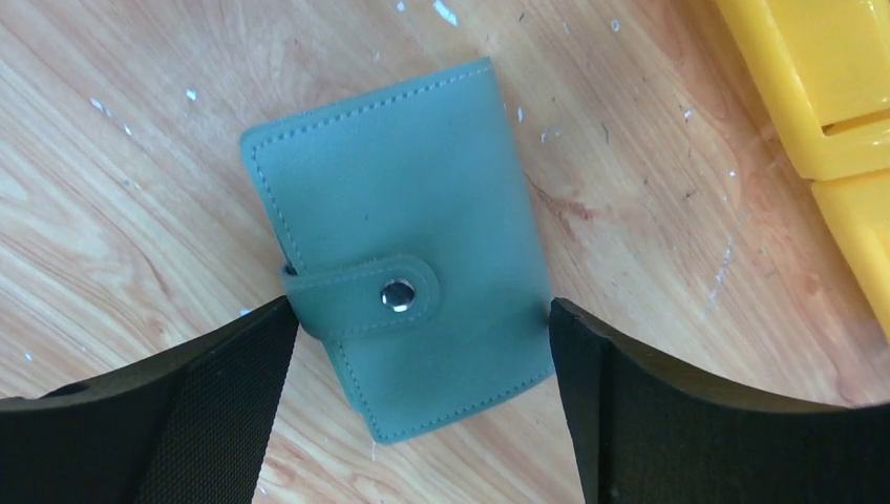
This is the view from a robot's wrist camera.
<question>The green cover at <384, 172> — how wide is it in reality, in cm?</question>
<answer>7.5 centimetres</answer>
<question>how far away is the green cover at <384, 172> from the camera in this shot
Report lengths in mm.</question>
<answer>120 millimetres</answer>
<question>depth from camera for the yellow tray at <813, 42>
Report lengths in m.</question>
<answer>0.113 metres</answer>
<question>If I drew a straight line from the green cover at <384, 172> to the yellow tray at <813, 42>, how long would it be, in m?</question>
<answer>0.114 metres</answer>
